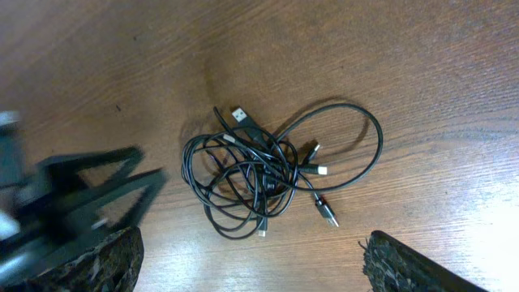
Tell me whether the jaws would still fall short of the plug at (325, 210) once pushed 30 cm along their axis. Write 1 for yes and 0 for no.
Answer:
0
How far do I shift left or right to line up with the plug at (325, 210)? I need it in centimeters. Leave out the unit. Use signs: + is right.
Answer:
+7.1
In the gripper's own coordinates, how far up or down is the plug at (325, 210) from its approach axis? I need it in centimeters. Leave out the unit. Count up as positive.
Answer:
-10.5
